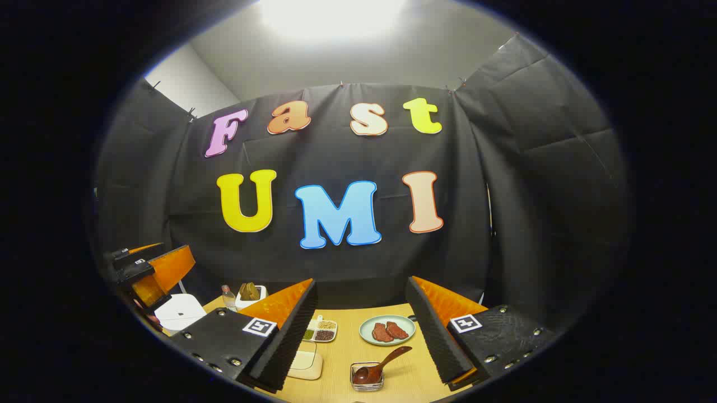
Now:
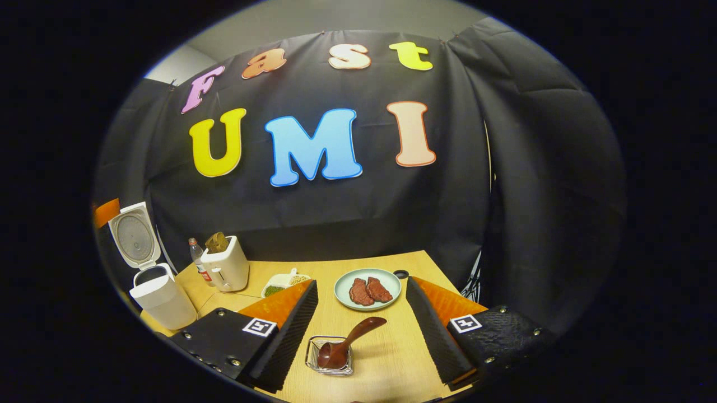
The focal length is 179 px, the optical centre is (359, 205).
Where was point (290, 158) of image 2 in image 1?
[318, 225]
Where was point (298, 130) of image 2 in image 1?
[326, 199]
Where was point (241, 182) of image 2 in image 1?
[271, 239]
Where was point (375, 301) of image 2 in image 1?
[394, 338]
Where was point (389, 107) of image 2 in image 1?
[404, 179]
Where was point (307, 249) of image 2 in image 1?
[331, 300]
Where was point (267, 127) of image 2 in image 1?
[297, 194]
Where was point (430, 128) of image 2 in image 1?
[439, 195]
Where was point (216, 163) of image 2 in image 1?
[247, 220]
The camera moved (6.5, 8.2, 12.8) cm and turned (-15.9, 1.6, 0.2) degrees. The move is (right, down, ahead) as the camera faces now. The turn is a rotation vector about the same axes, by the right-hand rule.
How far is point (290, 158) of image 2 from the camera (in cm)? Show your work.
In image 1: (318, 225)
Lens distortion: too large to triangulate
Depth by eye ≈ 62.3 cm
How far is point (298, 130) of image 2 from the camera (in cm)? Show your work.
In image 1: (326, 199)
Lens distortion: too large to triangulate
Depth by eye ≈ 59.9 cm
